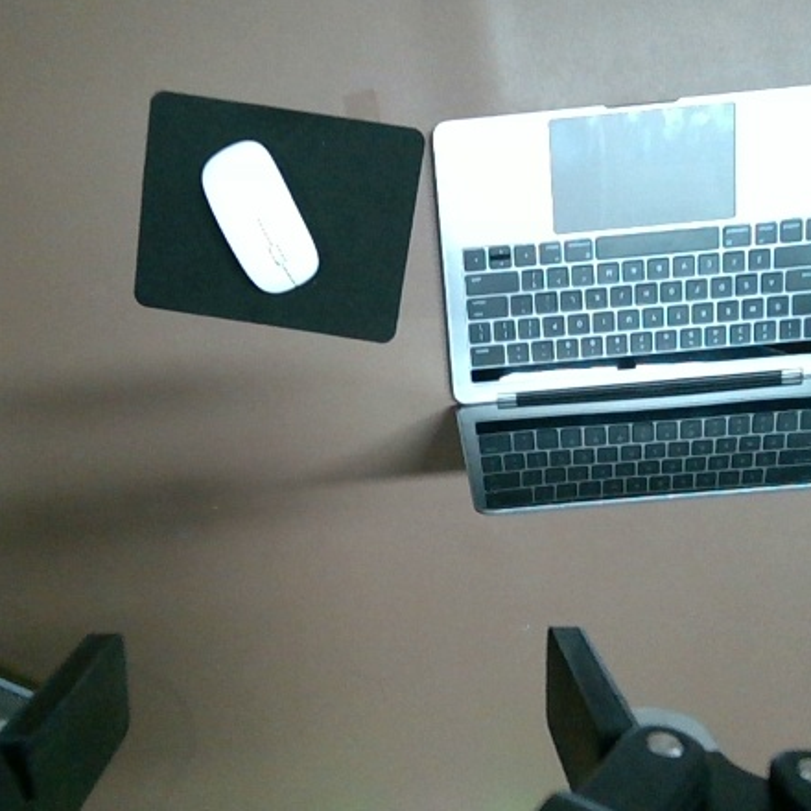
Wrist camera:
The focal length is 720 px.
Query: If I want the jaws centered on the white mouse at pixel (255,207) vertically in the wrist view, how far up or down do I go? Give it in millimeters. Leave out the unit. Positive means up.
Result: 153
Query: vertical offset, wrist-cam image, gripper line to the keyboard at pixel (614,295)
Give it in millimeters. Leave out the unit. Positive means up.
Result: 90
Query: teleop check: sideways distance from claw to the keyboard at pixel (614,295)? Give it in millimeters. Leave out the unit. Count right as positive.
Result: 183
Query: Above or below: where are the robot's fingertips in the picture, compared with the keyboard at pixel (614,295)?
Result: below
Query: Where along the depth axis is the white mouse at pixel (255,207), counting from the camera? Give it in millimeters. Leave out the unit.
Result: 518
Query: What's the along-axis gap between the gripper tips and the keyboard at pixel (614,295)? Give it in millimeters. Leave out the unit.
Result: 385
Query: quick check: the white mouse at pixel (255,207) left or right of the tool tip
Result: left
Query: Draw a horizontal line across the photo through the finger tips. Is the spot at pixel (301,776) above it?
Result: no
